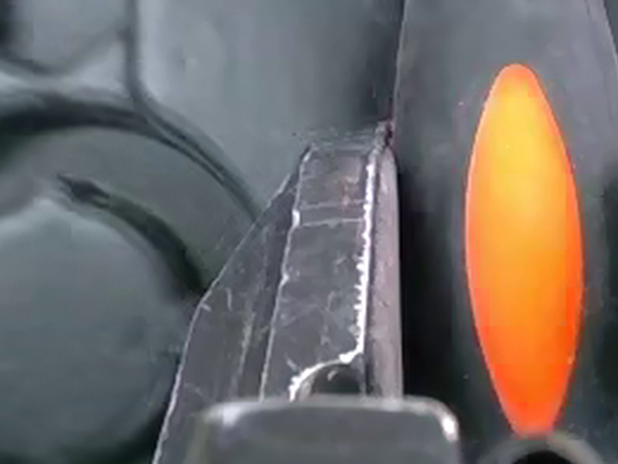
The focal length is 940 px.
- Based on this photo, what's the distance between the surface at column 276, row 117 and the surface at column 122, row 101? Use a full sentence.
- As the crow flies, the surface at column 276, row 117 to the surface at column 122, row 101 is 0.7 inches.
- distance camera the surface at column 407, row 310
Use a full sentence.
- Along the camera's viewing axis, the surface at column 407, row 310 is 3.4 inches out.
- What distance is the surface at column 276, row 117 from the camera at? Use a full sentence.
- Looking through the camera, the surface at column 276, row 117 is about 4.6 inches away.
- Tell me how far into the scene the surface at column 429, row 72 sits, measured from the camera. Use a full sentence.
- The surface at column 429, row 72 has a depth from the camera of 3.5 inches.
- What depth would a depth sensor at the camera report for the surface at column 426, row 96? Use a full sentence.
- The camera is separated from the surface at column 426, row 96 by 3.5 inches.
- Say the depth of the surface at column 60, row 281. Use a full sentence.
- The surface at column 60, row 281 is at a depth of 4.7 inches.
